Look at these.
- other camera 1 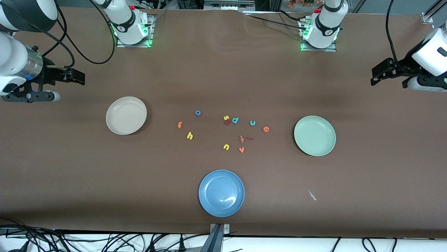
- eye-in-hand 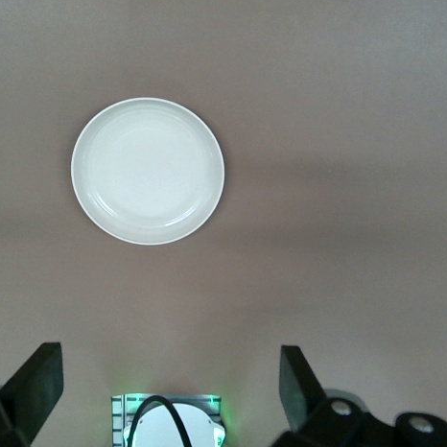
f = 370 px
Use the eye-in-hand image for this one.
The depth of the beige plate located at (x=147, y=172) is 19.8 in.
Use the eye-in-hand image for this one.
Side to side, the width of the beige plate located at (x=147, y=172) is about 7.8 in.
